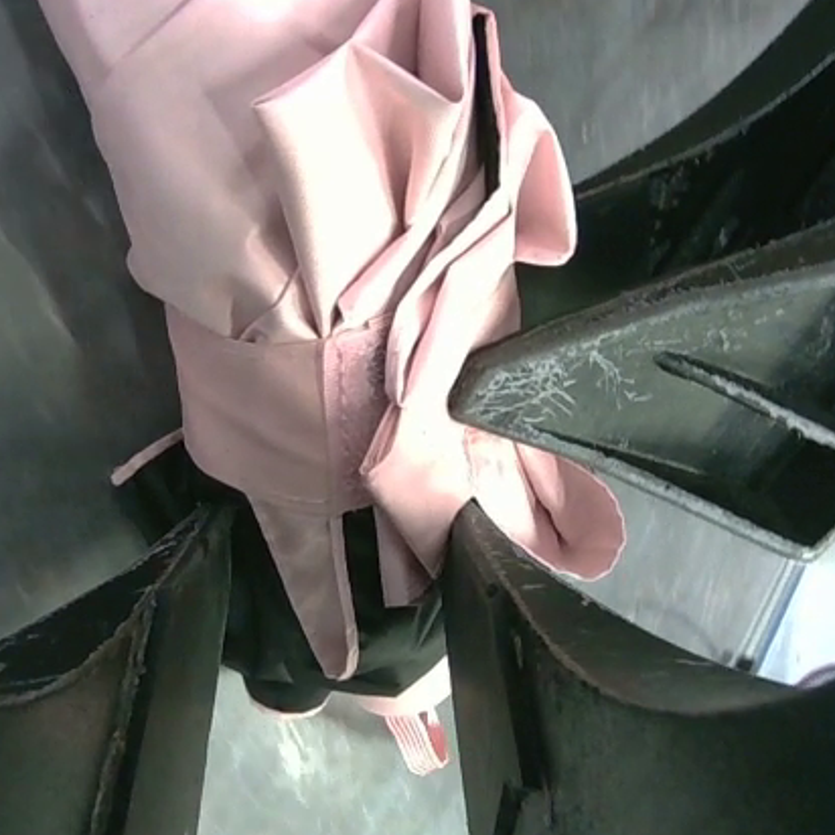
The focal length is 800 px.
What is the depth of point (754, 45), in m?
0.374
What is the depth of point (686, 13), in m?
0.304
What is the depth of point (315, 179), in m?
0.101
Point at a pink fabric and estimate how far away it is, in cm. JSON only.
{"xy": [274, 71], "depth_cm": 10.3}
